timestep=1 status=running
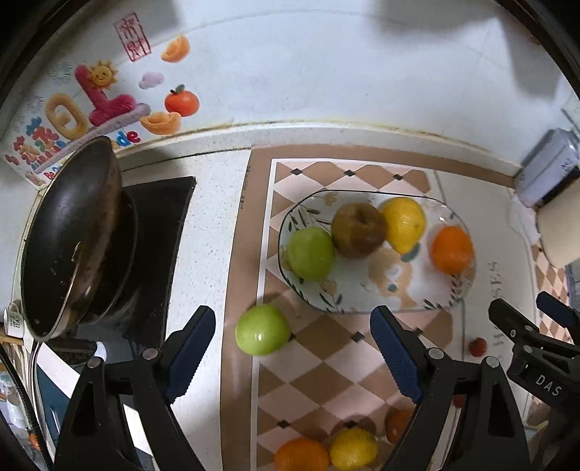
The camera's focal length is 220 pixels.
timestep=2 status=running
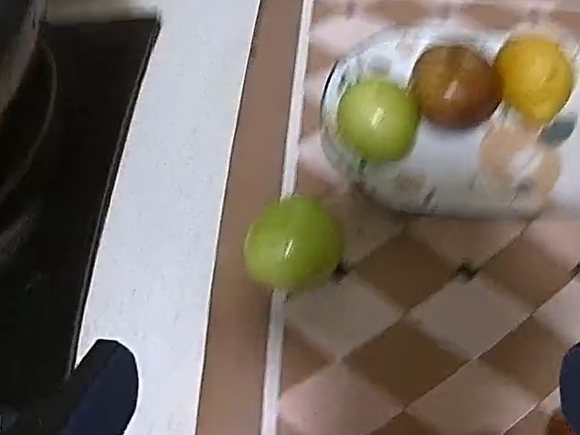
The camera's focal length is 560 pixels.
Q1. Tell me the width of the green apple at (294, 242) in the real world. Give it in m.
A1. About 0.056 m, judging by the image.

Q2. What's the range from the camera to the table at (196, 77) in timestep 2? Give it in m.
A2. Looks like 0.451 m.

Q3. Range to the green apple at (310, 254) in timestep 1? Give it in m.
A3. About 0.229 m.

